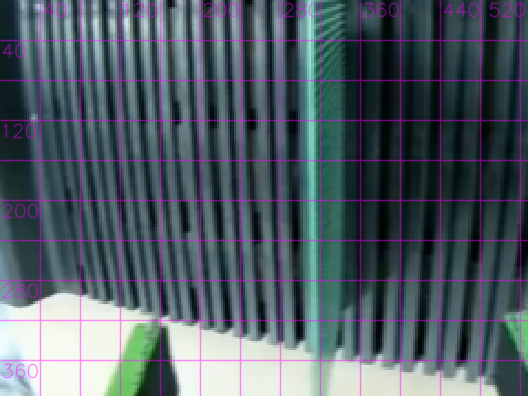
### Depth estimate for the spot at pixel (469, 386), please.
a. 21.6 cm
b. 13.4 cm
a.

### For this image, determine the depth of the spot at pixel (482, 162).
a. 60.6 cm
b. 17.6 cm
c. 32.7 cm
b.

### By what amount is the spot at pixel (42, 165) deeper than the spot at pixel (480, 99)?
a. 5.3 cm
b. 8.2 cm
b.

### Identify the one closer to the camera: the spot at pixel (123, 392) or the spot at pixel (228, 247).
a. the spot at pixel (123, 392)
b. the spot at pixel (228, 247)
a.

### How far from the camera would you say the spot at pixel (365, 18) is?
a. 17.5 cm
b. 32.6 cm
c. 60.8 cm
a.

